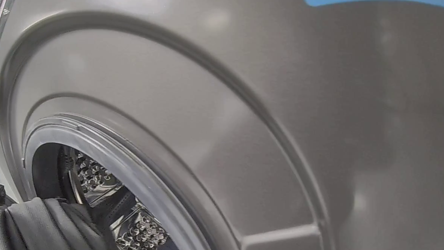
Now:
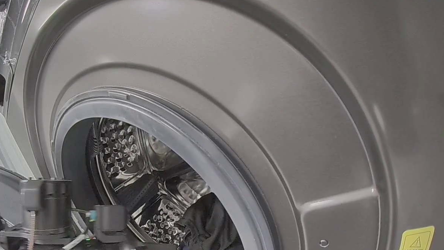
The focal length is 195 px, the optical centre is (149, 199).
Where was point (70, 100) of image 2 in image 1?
[34, 124]
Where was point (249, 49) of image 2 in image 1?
[181, 87]
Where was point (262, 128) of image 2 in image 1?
[199, 165]
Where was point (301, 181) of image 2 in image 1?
[240, 216]
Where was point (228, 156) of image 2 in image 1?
[170, 189]
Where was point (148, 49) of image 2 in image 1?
[96, 83]
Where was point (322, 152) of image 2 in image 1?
[258, 191]
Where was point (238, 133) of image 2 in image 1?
[177, 168]
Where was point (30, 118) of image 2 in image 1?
[5, 134]
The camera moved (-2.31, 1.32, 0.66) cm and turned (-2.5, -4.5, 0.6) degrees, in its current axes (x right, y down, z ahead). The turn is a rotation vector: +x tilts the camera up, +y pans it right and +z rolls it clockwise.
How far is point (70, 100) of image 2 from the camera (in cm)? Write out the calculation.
Match in image 1: (34, 124)
Lens distortion: too large to triangulate
Depth ≈ 16.6 cm
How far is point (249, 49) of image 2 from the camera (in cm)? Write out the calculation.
Match in image 1: (181, 87)
Lens distortion: too large to triangulate
Depth ≈ 6.3 cm
